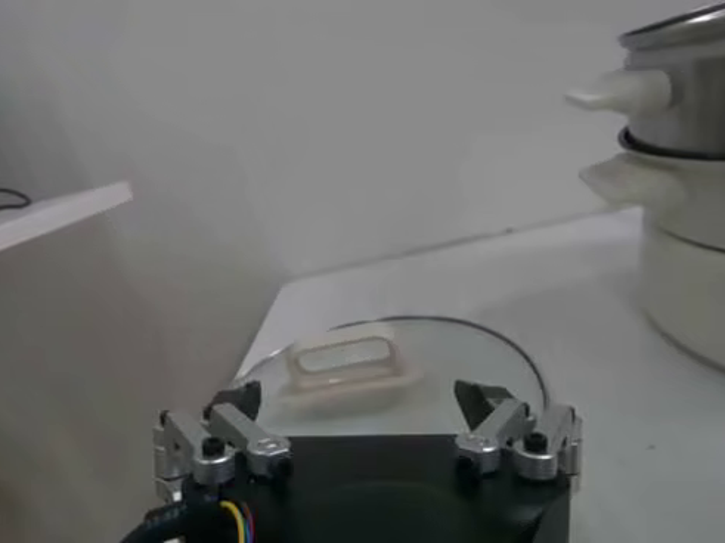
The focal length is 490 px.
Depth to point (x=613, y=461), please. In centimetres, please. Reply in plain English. From the look of it, point (x=613, y=461) is 29.1 cm from the camera.
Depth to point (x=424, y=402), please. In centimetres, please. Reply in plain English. From the look of it, point (x=424, y=402) is 37.9 cm from the camera.
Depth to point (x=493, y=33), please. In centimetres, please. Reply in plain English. From the look of it, point (x=493, y=33) is 58.7 cm from the camera.
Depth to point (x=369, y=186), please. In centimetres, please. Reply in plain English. From the look of it, point (x=369, y=186) is 66.0 cm from the camera.
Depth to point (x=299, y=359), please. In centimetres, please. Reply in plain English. From the look of it, point (x=299, y=359) is 38.2 cm from the camera.
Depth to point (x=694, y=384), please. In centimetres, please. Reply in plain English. From the look of it, point (x=694, y=384) is 33.4 cm from the camera.
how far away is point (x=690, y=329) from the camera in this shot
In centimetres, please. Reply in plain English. The distance between the lens and point (x=690, y=329) is 34.4 cm.
